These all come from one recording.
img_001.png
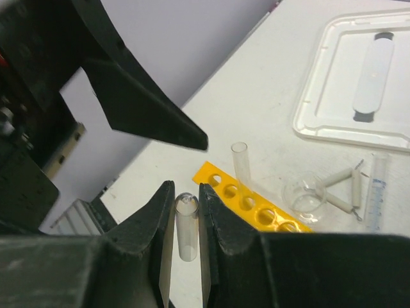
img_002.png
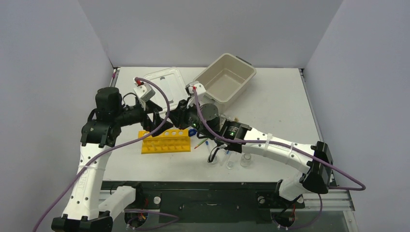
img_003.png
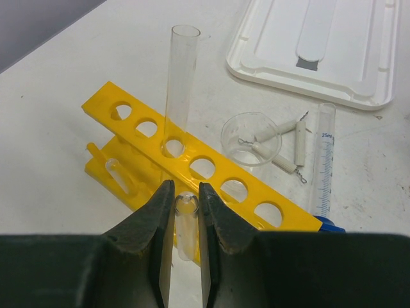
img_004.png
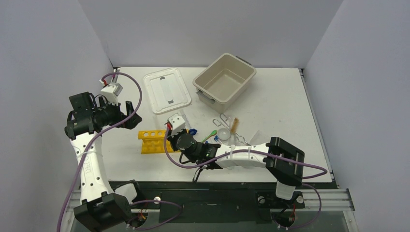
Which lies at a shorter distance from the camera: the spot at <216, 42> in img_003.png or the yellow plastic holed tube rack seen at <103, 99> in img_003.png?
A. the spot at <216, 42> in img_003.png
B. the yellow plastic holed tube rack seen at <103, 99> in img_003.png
B. the yellow plastic holed tube rack seen at <103, 99> in img_003.png

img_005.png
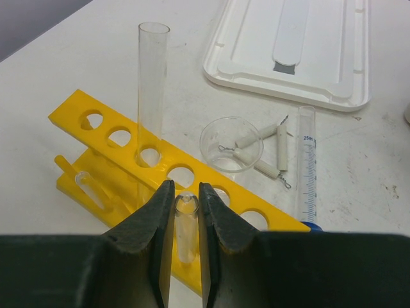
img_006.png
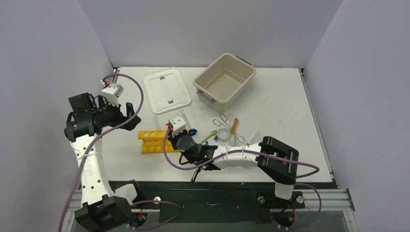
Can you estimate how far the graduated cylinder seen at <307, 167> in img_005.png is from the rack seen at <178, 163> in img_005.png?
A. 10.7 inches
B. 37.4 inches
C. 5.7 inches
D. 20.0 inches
C. 5.7 inches

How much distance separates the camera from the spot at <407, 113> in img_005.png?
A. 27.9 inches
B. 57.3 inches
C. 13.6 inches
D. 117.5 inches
C. 13.6 inches

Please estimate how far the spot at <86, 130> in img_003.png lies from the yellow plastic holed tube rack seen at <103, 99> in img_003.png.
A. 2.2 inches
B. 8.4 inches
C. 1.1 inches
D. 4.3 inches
D. 4.3 inches

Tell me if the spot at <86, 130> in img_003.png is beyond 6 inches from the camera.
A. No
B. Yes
B. Yes

